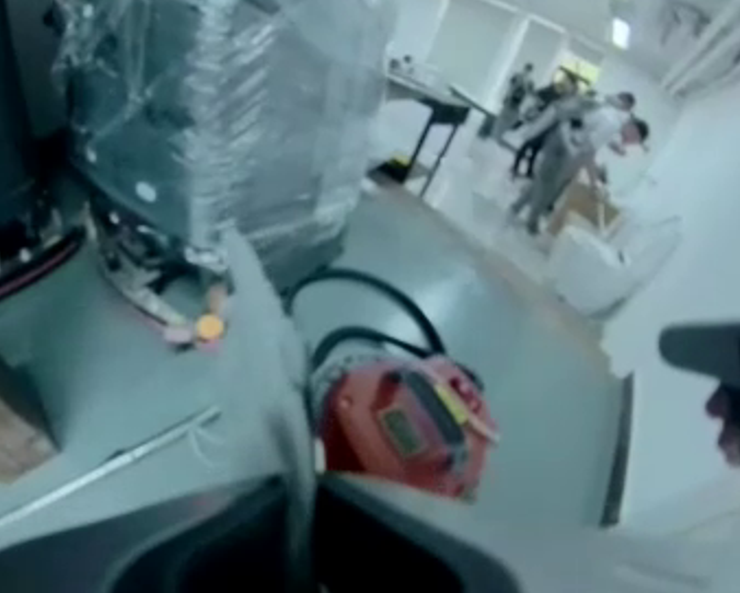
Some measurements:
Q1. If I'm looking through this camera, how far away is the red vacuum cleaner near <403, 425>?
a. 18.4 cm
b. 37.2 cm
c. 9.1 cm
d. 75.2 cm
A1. b

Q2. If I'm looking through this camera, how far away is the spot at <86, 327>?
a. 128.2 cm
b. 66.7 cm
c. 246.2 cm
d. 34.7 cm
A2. b

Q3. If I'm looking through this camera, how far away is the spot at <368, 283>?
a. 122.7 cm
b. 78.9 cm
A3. a

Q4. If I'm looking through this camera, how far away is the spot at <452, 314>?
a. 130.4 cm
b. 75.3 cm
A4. a

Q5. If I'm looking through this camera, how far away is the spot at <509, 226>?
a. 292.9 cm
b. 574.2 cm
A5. a

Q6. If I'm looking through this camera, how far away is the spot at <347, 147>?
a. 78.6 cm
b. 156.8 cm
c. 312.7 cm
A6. a

